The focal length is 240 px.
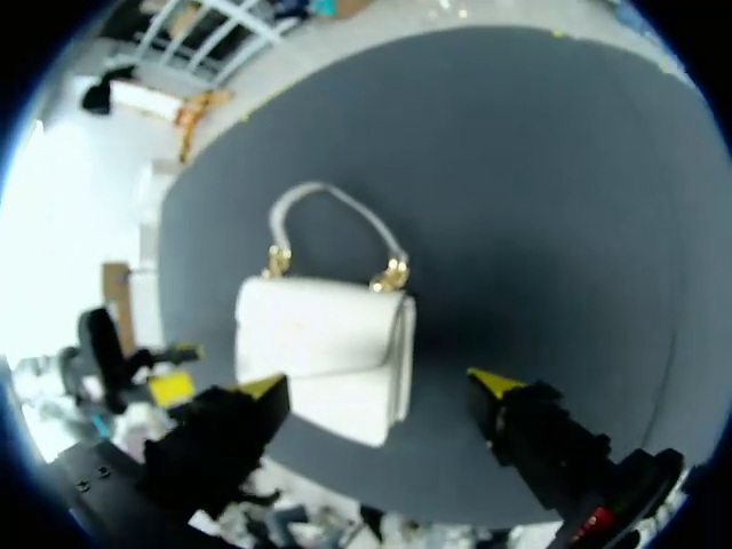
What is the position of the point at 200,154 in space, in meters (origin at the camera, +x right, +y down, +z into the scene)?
(-0.450, -0.331, 0.437)

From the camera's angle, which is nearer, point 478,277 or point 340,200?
point 478,277

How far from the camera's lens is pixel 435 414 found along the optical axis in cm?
21.4

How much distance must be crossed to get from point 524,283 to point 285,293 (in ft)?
0.71

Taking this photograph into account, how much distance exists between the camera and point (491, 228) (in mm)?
192

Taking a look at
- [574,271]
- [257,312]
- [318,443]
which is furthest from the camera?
[318,443]

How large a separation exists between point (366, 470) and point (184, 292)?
542 millimetres

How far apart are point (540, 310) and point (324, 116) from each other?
13.31 inches

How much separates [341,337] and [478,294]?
121 millimetres

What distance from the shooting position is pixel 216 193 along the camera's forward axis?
1.242 ft

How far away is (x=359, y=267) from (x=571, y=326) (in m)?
0.21

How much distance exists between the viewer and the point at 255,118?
334 millimetres

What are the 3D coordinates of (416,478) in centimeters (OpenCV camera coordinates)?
(4.8, 23.2, 22.1)

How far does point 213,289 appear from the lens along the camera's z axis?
381 mm

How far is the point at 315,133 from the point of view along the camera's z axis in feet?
0.89

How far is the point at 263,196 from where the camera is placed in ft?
1.02

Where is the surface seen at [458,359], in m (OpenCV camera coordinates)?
(0.074, 0.068, 0.206)

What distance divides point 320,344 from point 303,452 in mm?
238

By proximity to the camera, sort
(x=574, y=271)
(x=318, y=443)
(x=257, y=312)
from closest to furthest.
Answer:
(x=574, y=271) → (x=257, y=312) → (x=318, y=443)

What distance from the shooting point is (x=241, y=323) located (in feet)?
0.82

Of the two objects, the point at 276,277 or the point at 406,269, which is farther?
the point at 276,277

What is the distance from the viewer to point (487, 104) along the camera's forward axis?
0.18m

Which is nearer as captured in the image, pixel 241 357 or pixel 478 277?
pixel 478 277
